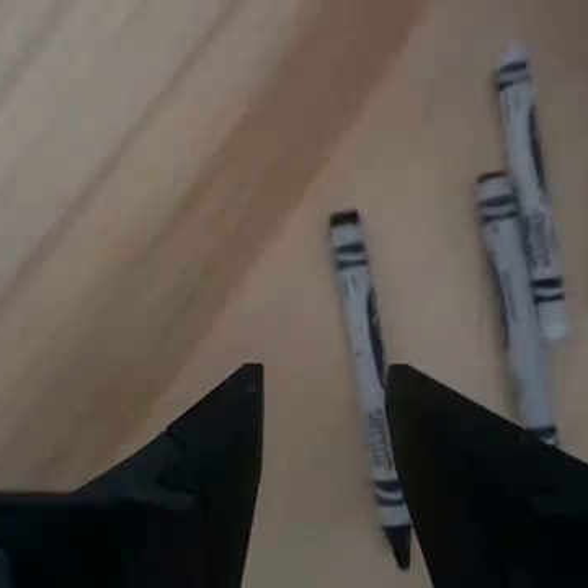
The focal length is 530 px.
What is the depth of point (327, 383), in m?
0.139
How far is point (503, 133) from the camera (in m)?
0.147
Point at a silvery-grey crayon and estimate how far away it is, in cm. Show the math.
Pixel: (515, 89)
Edge pixels: (508, 52), (556, 340)
Apparent span = √((556 - 508)² + (340 - 52)²) = 292 px
Real span ≈ 8.3 cm
Distance from the camera = focal length × real span / apparent span = 530 × 8.3 / 292 = 15.1 cm
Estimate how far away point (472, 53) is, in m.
0.150
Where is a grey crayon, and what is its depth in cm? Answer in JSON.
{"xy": [497, 201], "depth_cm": 14.2}
